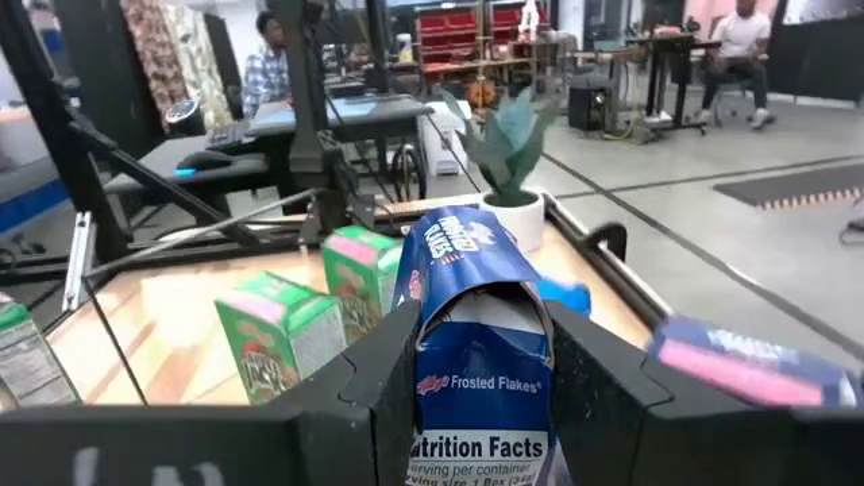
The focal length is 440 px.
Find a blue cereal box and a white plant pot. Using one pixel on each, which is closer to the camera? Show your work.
Blue cereal box: pixel (483, 439), depth ≈ 8.8 cm
White plant pot: pixel (523, 218), depth ≈ 63.2 cm
Depths: 8.8 < 63.2
Closer: blue cereal box
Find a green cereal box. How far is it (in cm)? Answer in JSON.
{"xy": [280, 319], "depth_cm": 24.1}
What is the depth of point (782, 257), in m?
2.05
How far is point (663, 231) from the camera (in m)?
2.41
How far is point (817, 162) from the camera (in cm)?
299.6
